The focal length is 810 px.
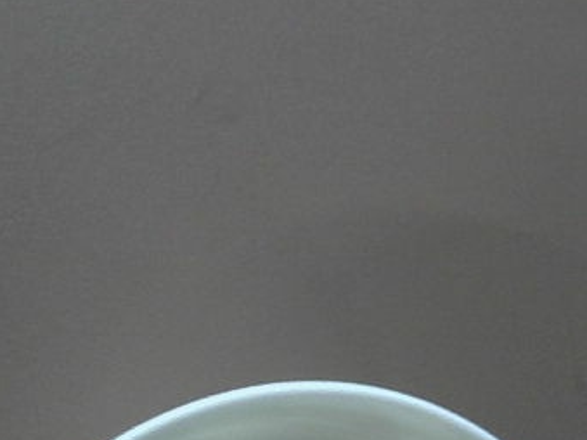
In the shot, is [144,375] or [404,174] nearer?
[144,375]

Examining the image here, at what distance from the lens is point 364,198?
0.609 ft

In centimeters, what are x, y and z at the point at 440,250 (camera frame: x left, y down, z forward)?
(-3.5, 0.7, 18.8)

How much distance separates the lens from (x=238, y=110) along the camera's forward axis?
0.18m

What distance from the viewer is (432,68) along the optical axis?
0.20 m

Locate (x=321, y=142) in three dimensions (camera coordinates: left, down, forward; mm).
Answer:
(-6, -17, 185)

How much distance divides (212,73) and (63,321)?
0.06 meters

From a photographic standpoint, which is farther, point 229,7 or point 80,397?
point 229,7

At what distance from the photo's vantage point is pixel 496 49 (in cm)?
20.0

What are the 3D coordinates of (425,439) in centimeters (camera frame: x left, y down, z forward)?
(-2.5, 4.1, 14.6)

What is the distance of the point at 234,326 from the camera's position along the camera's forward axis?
0.17 meters

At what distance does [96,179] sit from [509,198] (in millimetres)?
97

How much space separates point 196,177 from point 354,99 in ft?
0.14

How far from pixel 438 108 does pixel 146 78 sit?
0.07 m

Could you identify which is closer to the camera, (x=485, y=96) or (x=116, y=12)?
(x=116, y=12)

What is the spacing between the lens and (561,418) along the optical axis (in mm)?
190

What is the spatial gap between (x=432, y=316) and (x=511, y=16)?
0.254ft

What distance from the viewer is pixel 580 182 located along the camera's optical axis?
20.1 centimetres

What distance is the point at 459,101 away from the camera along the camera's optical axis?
19.6cm

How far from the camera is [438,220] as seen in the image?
0.19 metres
